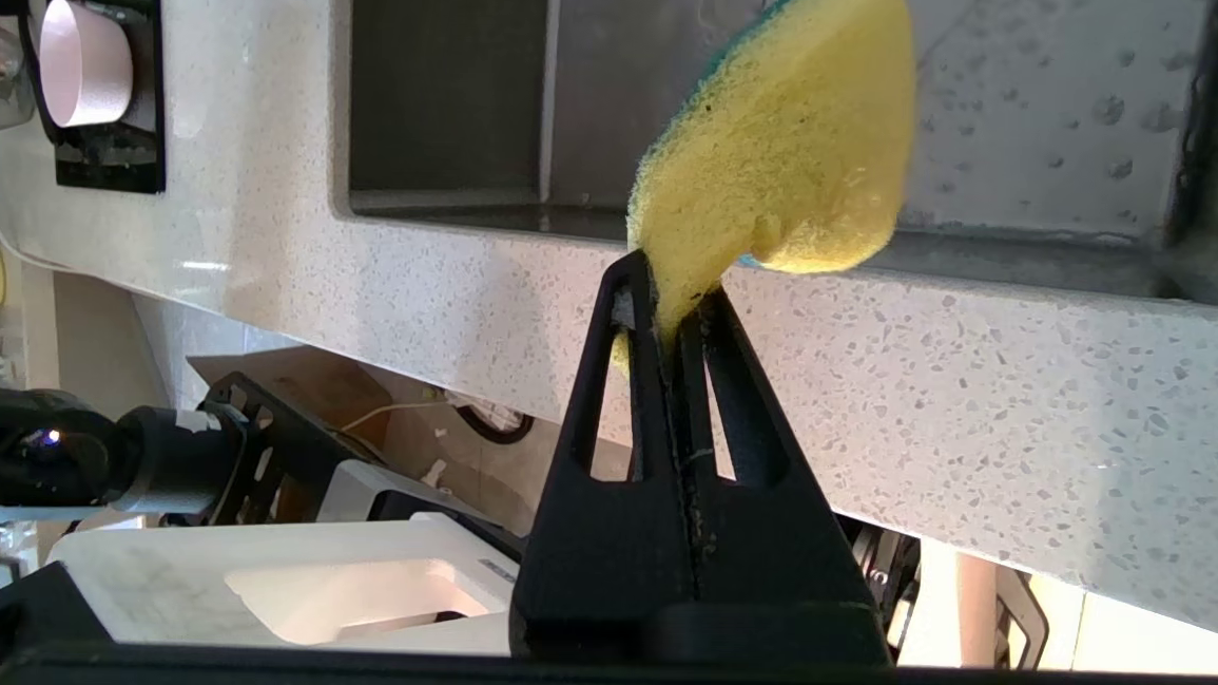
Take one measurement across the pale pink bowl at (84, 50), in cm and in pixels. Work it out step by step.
Real span ~ 10.9 cm
Edge pixels: (83, 7), (88, 123)
Span in pixels = sqrt((88 - 83)**2 + (123 - 7)**2) = 116 px
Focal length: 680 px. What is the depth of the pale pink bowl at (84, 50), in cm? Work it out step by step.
Distance = focal length * real span / span in pixels = 680 * 10.9 / 116 = 63.9 cm
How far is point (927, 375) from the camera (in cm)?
27.5
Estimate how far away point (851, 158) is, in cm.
12.4
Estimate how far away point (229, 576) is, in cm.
30.5
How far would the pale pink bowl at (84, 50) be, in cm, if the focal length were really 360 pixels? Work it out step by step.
Distance = focal length * real span / span in pixels = 360 * 10.9 / 116 = 33.8 cm
